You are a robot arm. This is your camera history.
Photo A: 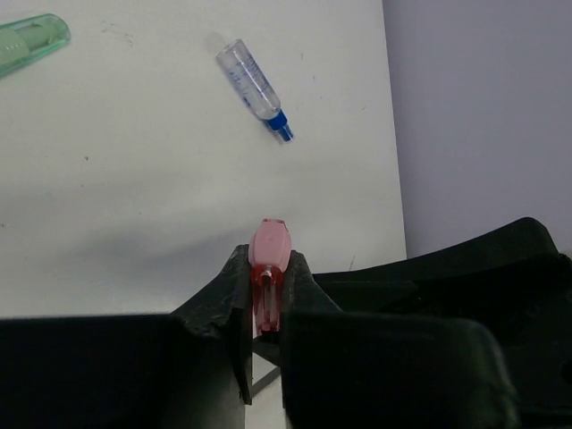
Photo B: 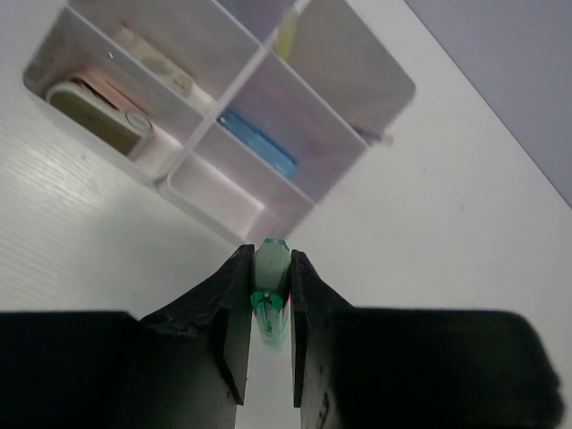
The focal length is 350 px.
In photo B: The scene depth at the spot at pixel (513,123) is 48.1 centimetres.
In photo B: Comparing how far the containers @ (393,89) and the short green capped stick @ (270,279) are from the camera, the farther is the containers.
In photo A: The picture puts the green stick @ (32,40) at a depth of 24.6 centimetres.
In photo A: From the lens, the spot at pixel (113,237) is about 29.6 centimetres away.
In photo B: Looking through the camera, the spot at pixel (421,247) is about 42.2 centimetres away.
